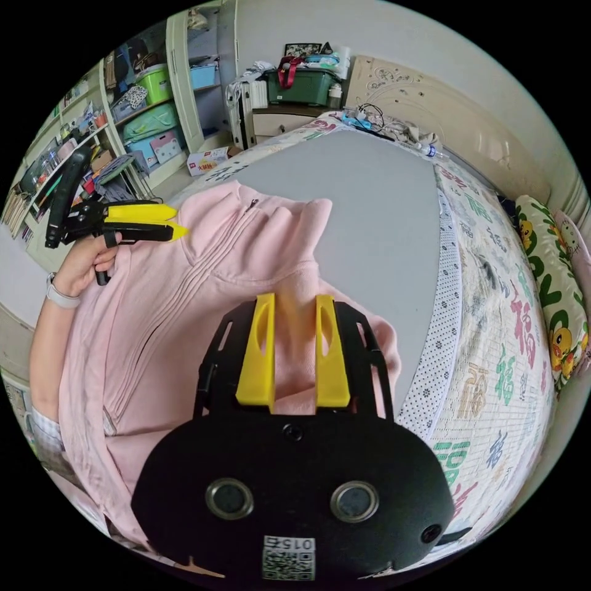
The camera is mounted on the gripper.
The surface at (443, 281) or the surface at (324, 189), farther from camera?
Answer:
The surface at (324, 189) sits farther back.
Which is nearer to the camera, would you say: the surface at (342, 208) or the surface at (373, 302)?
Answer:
Looks like the surface at (373, 302).
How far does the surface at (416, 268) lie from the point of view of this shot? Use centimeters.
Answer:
22.9 cm.
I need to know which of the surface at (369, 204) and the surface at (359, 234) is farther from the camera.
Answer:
The surface at (369, 204) is the more distant one.
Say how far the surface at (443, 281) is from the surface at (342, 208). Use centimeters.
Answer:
I'd say 21.4 cm.
